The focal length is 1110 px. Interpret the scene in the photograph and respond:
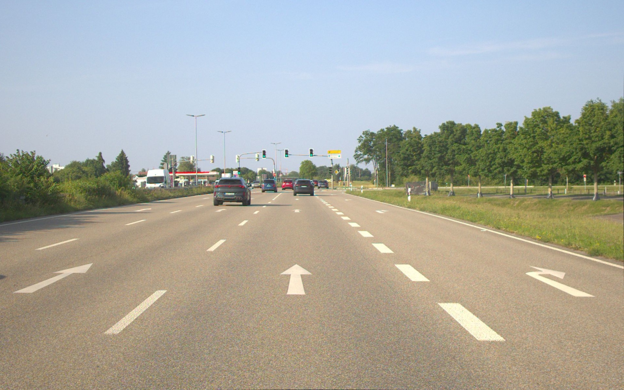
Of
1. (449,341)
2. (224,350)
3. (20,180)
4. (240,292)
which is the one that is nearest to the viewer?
(224,350)

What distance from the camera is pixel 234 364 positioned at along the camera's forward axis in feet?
30.2

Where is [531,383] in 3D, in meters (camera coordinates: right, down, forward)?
(1.67, 1.44, 8.39)

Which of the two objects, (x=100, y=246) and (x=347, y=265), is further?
(x=100, y=246)

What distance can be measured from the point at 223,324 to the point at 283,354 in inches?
79.7

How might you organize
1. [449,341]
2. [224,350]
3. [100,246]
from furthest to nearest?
[100,246], [449,341], [224,350]

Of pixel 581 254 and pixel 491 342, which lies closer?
pixel 491 342

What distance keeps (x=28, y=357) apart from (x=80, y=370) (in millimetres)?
862

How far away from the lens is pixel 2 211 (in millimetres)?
35215

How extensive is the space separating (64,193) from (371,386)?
36699 millimetres

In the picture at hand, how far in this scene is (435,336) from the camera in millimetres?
10799

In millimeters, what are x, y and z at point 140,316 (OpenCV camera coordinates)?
(-1838, 1354, 12115)

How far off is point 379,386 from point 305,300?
217 inches

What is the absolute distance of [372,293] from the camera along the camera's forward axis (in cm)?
1457

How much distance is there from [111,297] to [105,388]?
604 cm

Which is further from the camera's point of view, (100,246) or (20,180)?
(20,180)

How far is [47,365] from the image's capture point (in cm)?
893

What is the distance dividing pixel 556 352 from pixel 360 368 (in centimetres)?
202

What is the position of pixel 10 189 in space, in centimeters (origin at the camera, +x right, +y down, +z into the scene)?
(-1042, -5, 3873)

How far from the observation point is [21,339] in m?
10.4

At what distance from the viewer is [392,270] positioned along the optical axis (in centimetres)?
1822

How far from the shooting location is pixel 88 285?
15.4m

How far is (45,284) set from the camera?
15.5 m
